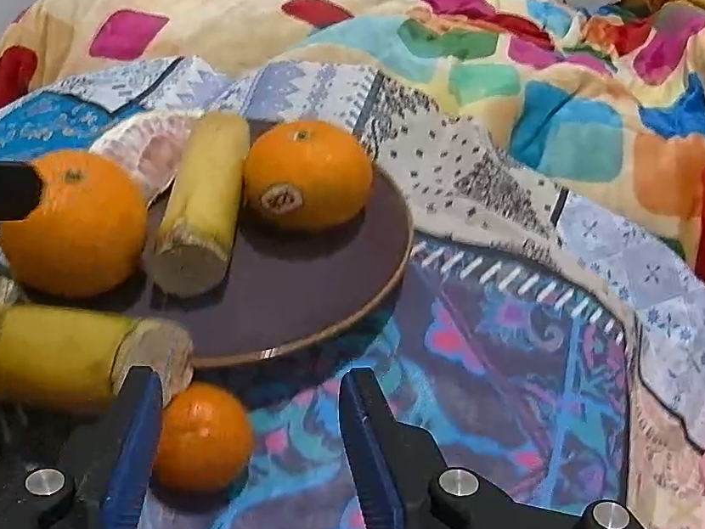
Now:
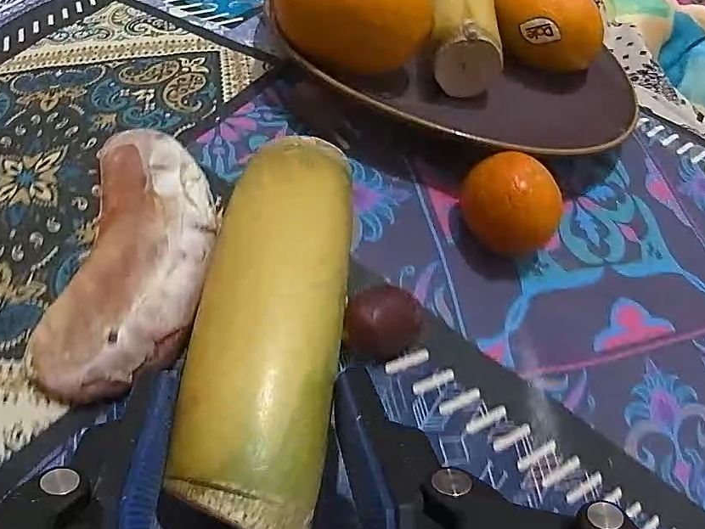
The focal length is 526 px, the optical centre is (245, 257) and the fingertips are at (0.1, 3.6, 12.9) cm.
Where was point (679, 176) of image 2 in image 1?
[480, 311]
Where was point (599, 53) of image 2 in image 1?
[373, 195]
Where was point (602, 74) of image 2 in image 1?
[379, 216]
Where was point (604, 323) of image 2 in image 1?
[331, 526]
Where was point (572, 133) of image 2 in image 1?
[320, 311]
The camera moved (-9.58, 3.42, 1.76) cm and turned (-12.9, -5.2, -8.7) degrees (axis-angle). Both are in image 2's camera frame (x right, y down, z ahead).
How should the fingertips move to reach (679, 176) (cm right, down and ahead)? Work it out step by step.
In image 1: (480, 311)
Lens distortion: too large to triangulate
Depth ≈ 19.8 cm
Right of the camera ≈ 22.2 cm
Down from the camera ≈ -4.2 cm
From the fingertips = (right, down, depth) − fingertips = (22.2, -4.2, 19.8) − (0.1, 3.6, 12.9) = (22.1, -7.8, 6.9) cm
Between the fingers? no
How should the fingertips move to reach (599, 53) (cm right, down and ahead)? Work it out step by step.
In image 1: (373, 195)
Lens distortion: too large to triangulate
Depth ≈ 23.1 cm
Right of the camera ≈ 20.0 cm
Down from the camera ≈ -11.5 cm
From the fingertips = (right, down, depth) − fingertips = (20.0, -11.5, 23.1) − (0.1, 3.6, 12.9) = (19.9, -15.1, 10.2) cm
Between the fingers? no
